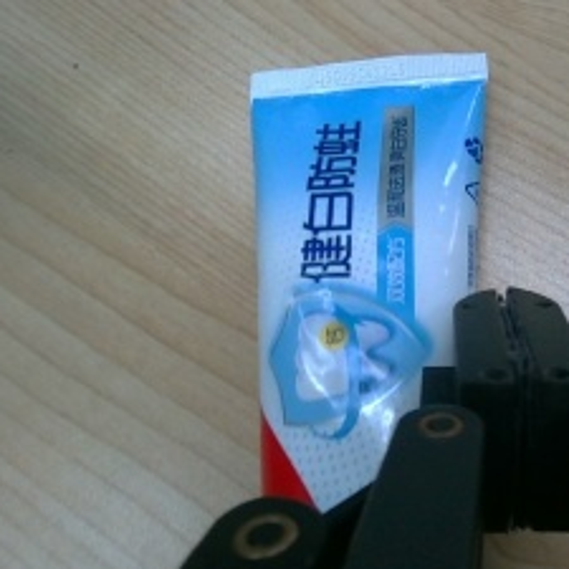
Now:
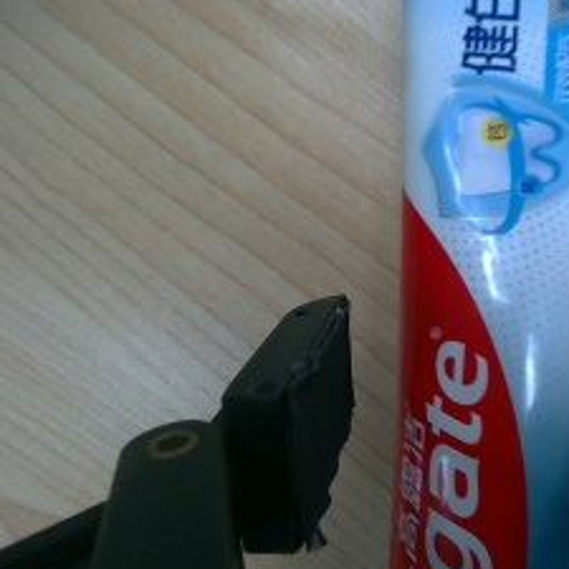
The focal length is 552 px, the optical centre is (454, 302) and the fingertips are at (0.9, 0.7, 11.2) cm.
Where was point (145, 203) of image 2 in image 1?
[32, 420]
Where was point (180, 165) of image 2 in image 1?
[67, 380]
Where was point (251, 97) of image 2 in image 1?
[135, 309]
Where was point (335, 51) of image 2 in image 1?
[210, 260]
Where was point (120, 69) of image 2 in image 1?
[13, 294]
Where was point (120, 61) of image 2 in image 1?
[14, 287]
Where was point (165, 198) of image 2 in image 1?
[52, 413]
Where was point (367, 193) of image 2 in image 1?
[245, 390]
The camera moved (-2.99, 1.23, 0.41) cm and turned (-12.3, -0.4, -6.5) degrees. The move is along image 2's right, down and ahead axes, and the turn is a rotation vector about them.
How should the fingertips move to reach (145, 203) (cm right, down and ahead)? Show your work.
In image 1: (32, 420)
Lens distortion: small
With the camera's turn undone = (32, 420) rotated by (12.3, 0.4, 6.5) degrees = (40, 253)
Disparity in x = 40 - 145 = -105 px
Pixels from centre = 40 - 454 = -414 px
Depth = (focal length · move right - pixels from centre · move ahead) / disparity = (552 · (-2.99) - (-414) · 0.41) / (-105) = (-1650.48 - (-169.74)) / (-105) = -1480.74 / (-105) = 14.1 cm
Right of the camera = (x - centre x) · depth / focal length = (145 - 454) · 14.1 / 552 = -7.9 cm
Down from the camera = (y - centre y) · depth / focal length = (203 - 302) · 14.1 / 552 = -2.5 cm
From the fingertips = (right, down, depth) - fingertips = (-7.9, -2.5, 14.1) - (0.9, 0.7, 11.2) = (-8.8, -3.2, 2.9) cm
Between the fingers? no
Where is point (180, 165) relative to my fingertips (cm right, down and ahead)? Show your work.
In image 1: (67, 380)
Lens distortion: small
With the camera's turn undone = (67, 380) rotated by (12.3, 0.4, 6.5) degrees = (73, 217)
Disparity in x = 73 - 180 = -107 px
Pixels from centre = 73 - 454 = -381 px
Depth = (focal length · move right - pixels from centre · move ahead) / disparity = (552 · (-2.99) - (-381) · 0.41) / (-107) = (-1650.48 - (-156.21)) / (-107) = -1494.27 / (-107) = 14.0 cm
Right of the camera = (x - centre x) · depth / focal length = (180 - 454) · 14.0 / 552 = -6.9 cm
Down from the camera = (y - centre y) · depth / focal length = (165 - 302) · 14.0 / 552 = -3.5 cm
From the fingertips = (right, down, depth) - fingertips = (-6.9, -3.5, 14.0) - (0.9, 0.7, 11.2) = (-7.8, -4.2, 2.8) cm
Between the fingers? no
